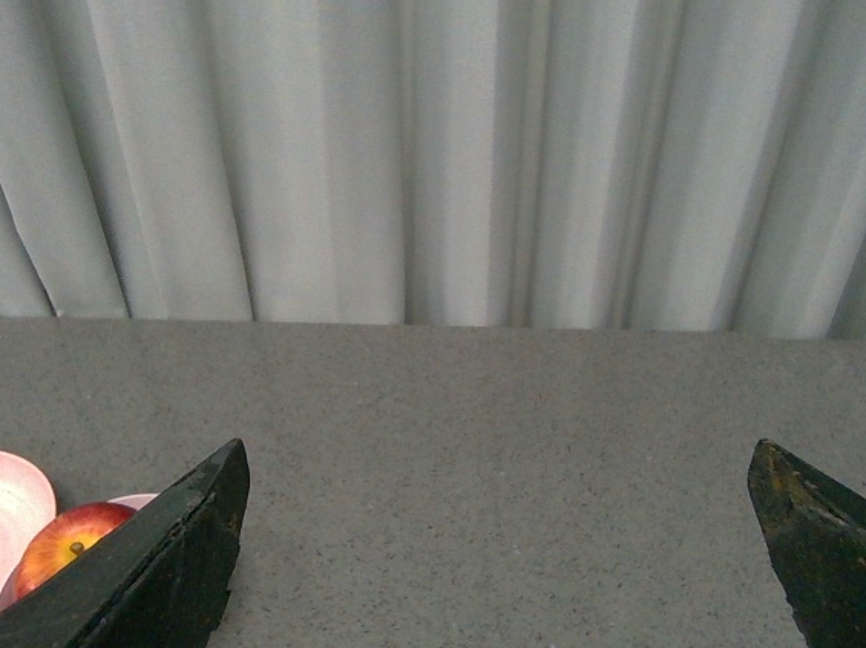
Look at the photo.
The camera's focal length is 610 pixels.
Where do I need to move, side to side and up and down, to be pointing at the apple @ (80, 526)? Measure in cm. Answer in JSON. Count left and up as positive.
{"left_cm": 21.0, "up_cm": -20.3}
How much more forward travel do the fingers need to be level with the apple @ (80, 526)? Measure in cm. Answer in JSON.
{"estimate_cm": 16.0}
